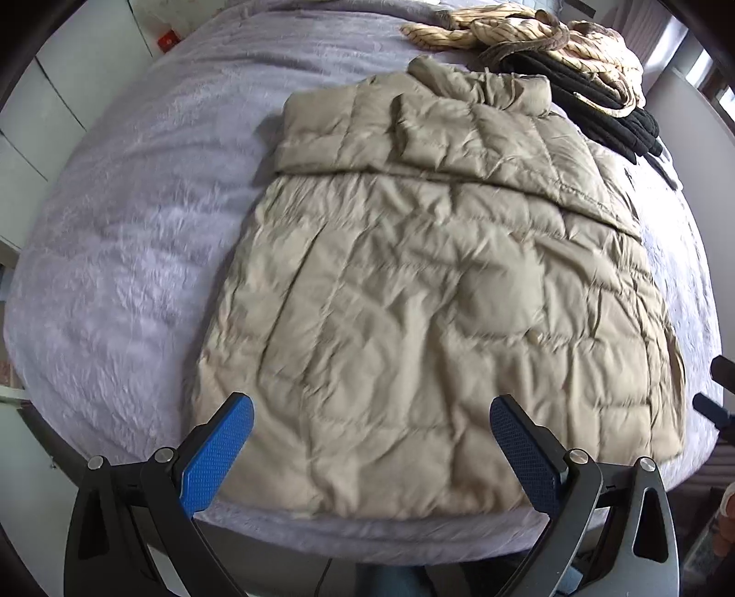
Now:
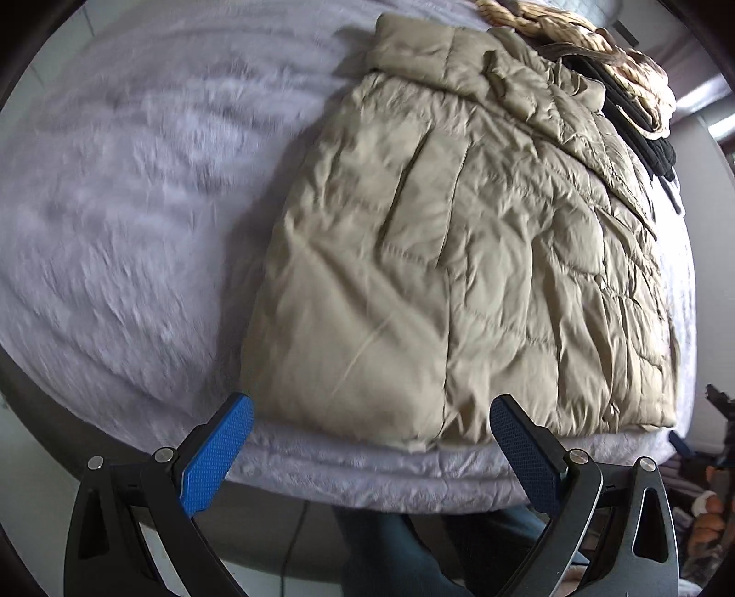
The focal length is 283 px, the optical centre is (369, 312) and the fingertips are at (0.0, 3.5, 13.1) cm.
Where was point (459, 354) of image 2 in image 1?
[316, 453]
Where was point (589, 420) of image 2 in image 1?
[496, 500]
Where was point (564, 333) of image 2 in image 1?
[461, 415]
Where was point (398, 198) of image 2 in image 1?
[278, 321]
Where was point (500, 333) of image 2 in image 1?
[366, 431]
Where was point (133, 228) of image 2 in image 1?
[125, 357]
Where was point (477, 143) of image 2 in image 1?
[371, 225]
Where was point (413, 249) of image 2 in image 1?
[283, 370]
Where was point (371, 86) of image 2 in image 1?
[274, 194]
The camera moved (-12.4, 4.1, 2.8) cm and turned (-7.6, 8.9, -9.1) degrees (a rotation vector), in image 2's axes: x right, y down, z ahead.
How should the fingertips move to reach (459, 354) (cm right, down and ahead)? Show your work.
In image 1: (316, 453)
Lens distortion: noticeable, but triangulation still works here
Without the rotation = (316, 453) rotated by (7.6, -8.9, 9.1) degrees = (254, 401)
Parallax in x = 254 − 459 = -205 px
Pixels from centre = 254 − 369 = -115 px
Depth = (focal length × move right − pixels from centre × move ahead) ÷ parallax = (283 × (-12.4) − (-115) × 2.8) ÷ (-205) = (-3509.2 − (-322)) ÷ (-205) = -3187.2 ÷ (-205) = 15.5 cm
Right of the camera ≈ 5.2 cm
Down from the camera ≈ 2.4 cm
From the fingertips = (right, down, depth) − fingertips = (5.2, 2.4, 15.5) − (0.0, 3.5, 13.1) = (5.2, -1.1, 2.4) cm
Would closing now pinch that exact spot? no
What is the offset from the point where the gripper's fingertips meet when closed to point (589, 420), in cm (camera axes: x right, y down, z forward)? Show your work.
In image 1: (496, 500)
Lens distortion: too large to triangulate
Depth by eye ≈ 15.7 cm
Right of the camera ≈ 17.0 cm
Down from the camera ≈ 8.4 cm
From the fingertips = (right, down, depth) − fingertips = (17.0, 8.4, 15.7) − (0.0, 3.5, 13.1) = (17.0, 4.9, 2.6) cm
Would closing now pinch that exact spot? no
